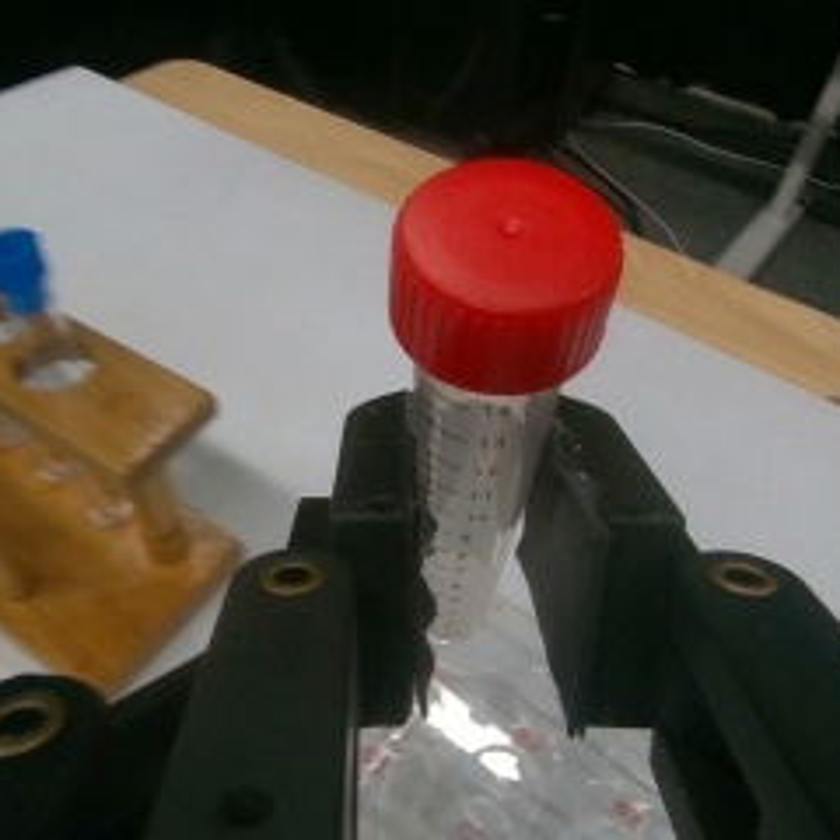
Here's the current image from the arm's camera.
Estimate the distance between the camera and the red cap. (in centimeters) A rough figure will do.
5
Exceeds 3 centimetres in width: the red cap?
no
